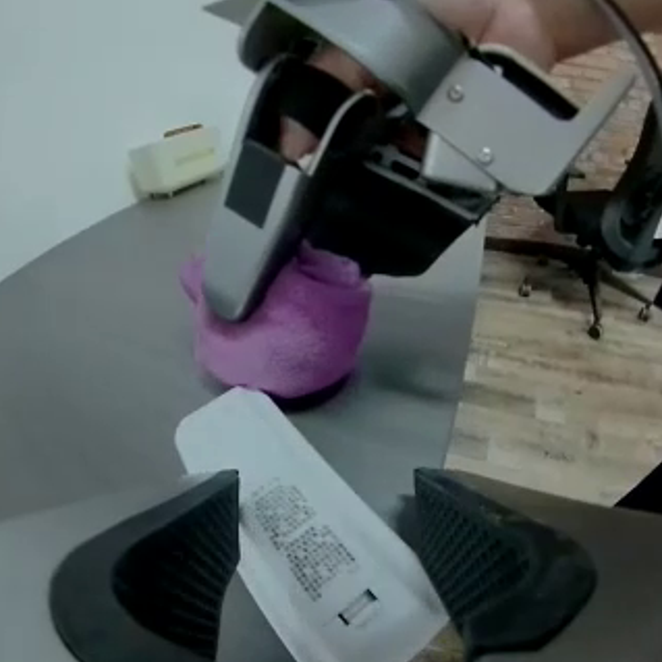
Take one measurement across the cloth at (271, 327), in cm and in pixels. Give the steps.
Actual size ≈ 8.9 cm
Endpoints: (195, 338), (370, 313)
Apparent size = sqrt((370 - 195)^2 + (338 - 313)^2) = 177 px
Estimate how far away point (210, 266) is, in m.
0.13
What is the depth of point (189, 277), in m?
0.16
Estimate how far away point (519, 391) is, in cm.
97.3
